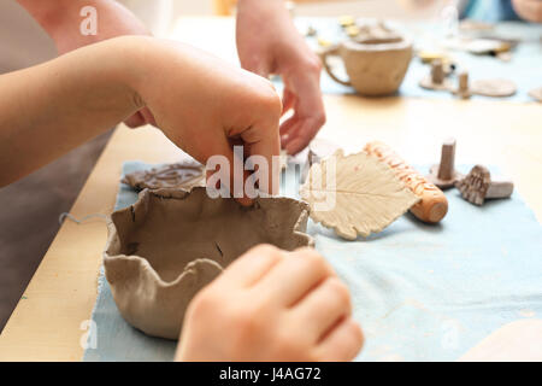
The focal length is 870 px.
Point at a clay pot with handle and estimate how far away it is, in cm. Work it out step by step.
Pixel: (371, 65)
Endpoints: (323, 63), (407, 65)
Size in the image = √((407 − 323)² + (65 − 63)²) = 84 px
True size ≈ 9.4 cm
Depth = focal length × true size / size in the image = 870 × 9.4 / 84 = 97.4 cm
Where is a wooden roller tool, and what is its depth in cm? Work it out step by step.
Pixel: (414, 183)
Endpoints: (375, 142), (443, 217)
Size in the image = √((443 − 375)² + (217 − 142)²) = 101 px
True size ≈ 8.3 cm
Depth = focal length × true size / size in the image = 870 × 8.3 / 101 = 71.5 cm
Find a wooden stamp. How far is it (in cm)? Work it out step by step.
Pixel: (483, 186)
Endpoints: (455, 183), (513, 188)
Size in the image = √((513 − 455)² + (188 − 183)²) = 58 px
True size ≈ 4.9 cm
Depth = focal length × true size / size in the image = 870 × 4.9 / 58 = 73.5 cm
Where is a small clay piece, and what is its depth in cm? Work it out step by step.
Pixel: (186, 250)
Endpoints: (109, 281), (301, 202)
Size in the image = √((301 − 109)² + (281 − 202)²) = 208 px
True size ≈ 15.6 cm
Depth = focal length × true size / size in the image = 870 × 15.6 / 208 = 65.2 cm
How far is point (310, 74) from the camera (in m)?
0.818
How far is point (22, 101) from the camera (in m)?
0.627
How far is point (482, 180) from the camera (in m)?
0.732
